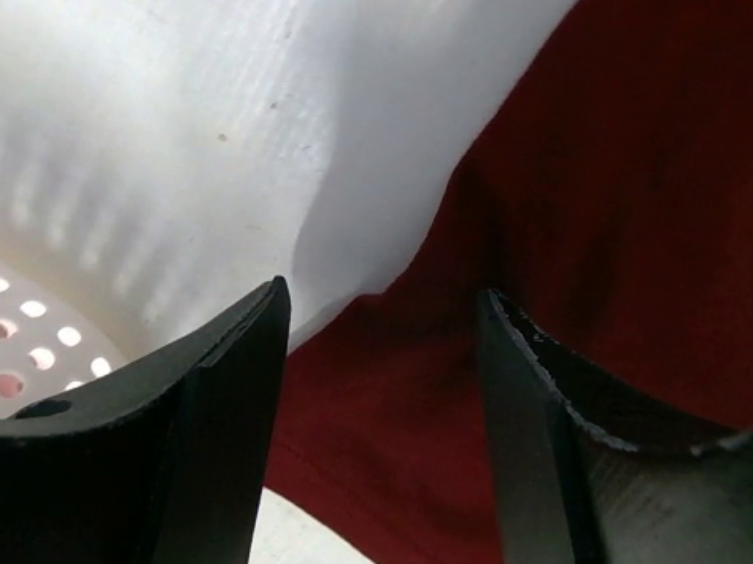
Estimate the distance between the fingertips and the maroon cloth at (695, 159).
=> 7.6 centimetres.
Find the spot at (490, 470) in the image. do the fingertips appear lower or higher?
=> Higher.
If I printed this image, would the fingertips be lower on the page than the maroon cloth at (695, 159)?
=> Yes.
